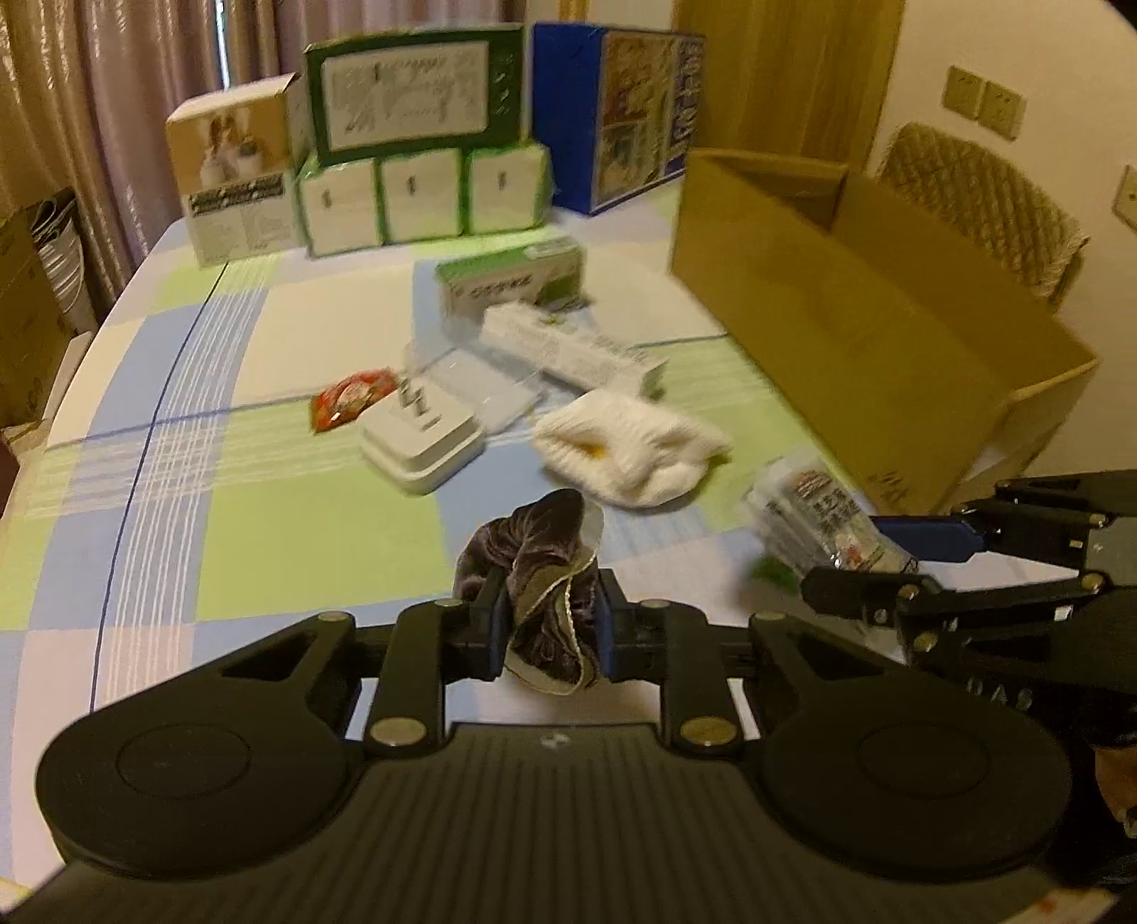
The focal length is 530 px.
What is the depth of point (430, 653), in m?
0.08
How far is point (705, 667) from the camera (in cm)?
7.7
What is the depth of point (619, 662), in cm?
9.9
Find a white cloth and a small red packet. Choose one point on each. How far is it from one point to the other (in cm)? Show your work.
White cloth: at (629, 450), depth ≈ 27.7 cm
Small red packet: at (337, 406), depth ≈ 33.9 cm
Difference in the image plane ≈ 18.9 cm
Depth difference = 33.9 − 27.7 = 6.2 cm
Distance = √(difference in the image plane² + depth difference²) = √(18.9² + 6.2²) = 19.9 cm
